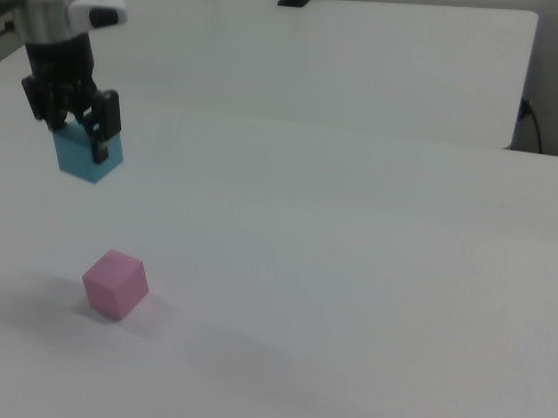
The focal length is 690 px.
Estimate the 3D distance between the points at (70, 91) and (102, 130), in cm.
6.0
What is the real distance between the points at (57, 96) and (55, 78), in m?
0.054
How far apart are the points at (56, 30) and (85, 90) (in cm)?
8.6
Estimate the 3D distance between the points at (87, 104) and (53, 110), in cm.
5.5
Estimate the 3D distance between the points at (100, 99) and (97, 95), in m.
0.013
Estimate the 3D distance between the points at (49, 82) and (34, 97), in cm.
8.4
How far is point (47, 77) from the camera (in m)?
0.804
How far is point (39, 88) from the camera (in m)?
0.879
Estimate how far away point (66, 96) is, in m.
0.830
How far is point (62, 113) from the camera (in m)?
0.899
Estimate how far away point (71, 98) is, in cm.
83.3
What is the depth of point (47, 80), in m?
0.807
